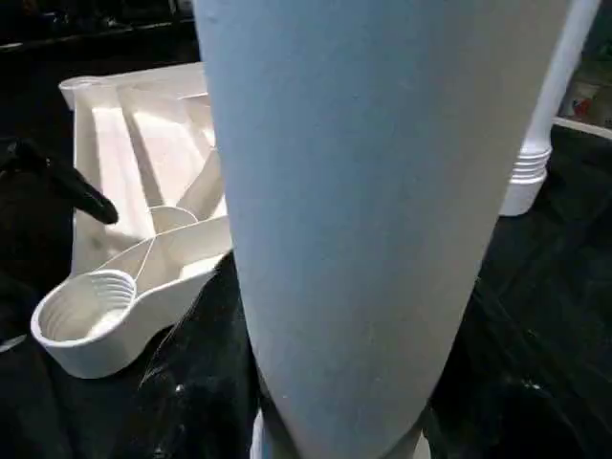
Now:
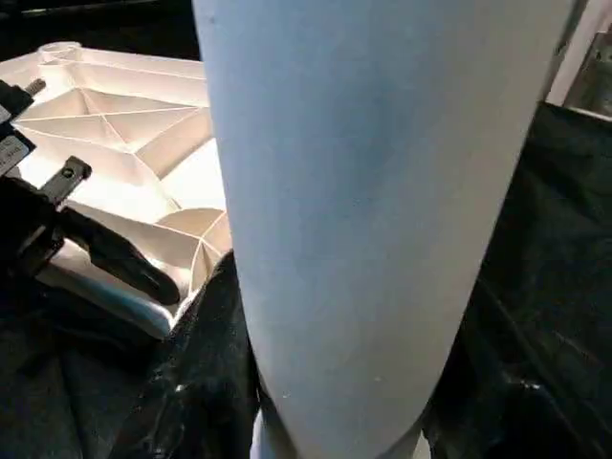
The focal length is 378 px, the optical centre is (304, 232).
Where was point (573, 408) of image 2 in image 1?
on the gripper
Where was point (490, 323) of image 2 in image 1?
on the gripper
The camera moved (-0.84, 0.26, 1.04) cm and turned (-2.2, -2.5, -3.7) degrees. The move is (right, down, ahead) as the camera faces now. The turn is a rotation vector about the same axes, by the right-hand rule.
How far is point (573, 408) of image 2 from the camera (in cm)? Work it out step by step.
Same point in image 1: it moves with the camera, so can't triangulate
Estimated depth ≈ 5.4 cm
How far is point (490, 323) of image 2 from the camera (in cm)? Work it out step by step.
Same point in image 1: it moves with the camera, so can't triangulate
Estimated depth ≈ 6.7 cm
